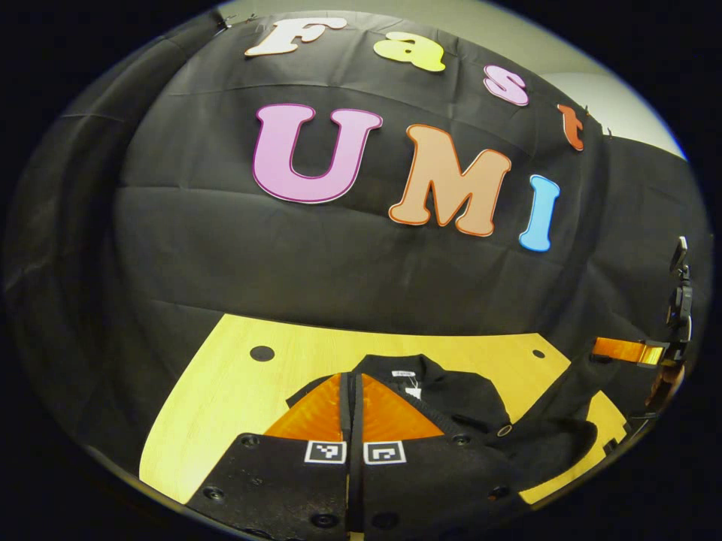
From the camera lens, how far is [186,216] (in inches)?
17.88

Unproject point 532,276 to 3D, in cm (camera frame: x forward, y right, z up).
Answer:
(66.4, 59.1, -2.3)

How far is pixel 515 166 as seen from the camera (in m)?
0.529

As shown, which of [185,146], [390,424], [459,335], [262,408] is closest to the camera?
[390,424]

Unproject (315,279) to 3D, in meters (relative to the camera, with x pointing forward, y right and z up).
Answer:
(0.570, -0.111, -0.026)

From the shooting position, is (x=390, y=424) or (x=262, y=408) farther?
(x=262, y=408)

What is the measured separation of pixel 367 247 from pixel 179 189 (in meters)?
0.508

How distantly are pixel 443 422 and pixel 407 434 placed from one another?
0.062 ft

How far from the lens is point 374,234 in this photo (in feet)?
1.809

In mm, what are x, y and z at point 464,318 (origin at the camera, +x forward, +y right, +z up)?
(677, 322, -170)

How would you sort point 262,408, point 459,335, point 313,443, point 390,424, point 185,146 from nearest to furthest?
point 313,443 < point 390,424 < point 262,408 < point 185,146 < point 459,335

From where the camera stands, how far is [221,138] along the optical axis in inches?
16.52

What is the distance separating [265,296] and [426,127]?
62.6 cm

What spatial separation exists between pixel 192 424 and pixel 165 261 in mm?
476

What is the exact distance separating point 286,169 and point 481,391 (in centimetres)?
68.9

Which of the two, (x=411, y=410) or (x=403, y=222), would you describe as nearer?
(x=411, y=410)

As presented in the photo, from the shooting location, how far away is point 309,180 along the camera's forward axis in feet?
1.597

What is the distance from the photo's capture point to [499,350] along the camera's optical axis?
1.959 feet

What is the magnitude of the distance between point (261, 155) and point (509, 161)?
66.0cm

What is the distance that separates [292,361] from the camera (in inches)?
17.21

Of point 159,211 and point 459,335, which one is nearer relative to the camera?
point 159,211

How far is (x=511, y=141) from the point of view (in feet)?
1.652

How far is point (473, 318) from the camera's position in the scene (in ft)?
2.236
